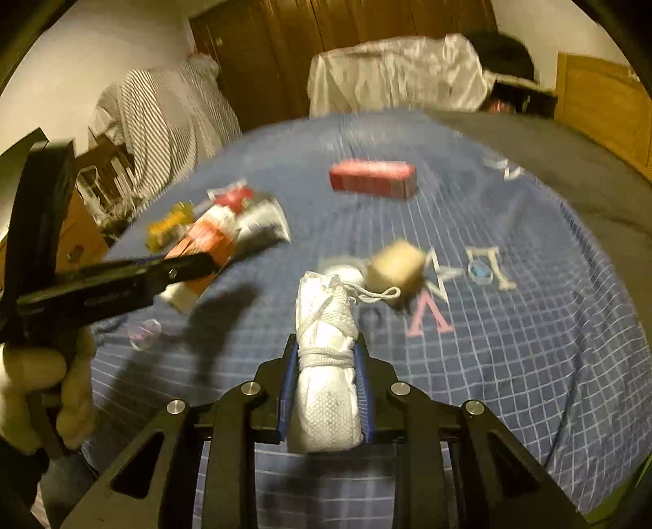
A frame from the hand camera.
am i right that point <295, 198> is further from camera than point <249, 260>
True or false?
True.

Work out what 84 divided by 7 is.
84 divided by 7 is 12.

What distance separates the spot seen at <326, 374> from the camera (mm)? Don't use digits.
Ninety-four millimetres.

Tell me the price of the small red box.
Can't tell from the photo.

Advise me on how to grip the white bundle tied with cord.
Squeeze gently around its middle.

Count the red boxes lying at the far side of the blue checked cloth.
There is one red box there.

